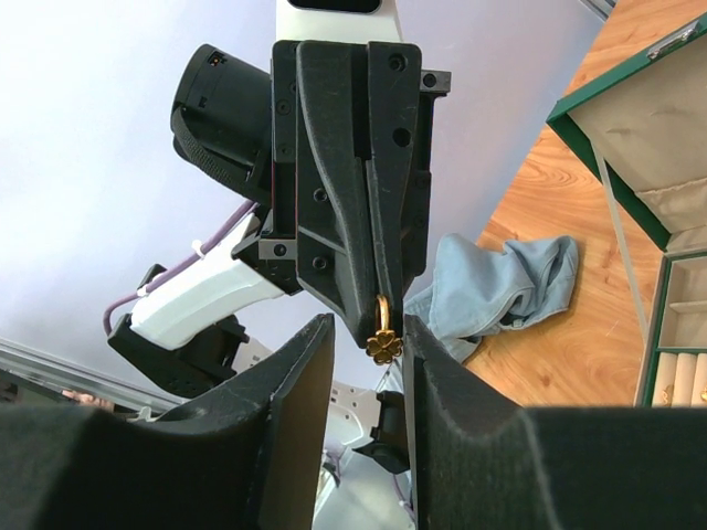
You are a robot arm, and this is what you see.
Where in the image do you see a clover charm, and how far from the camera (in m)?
(382,336), 0.140 m
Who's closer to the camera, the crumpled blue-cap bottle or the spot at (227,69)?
I can't spot any crumpled blue-cap bottle.
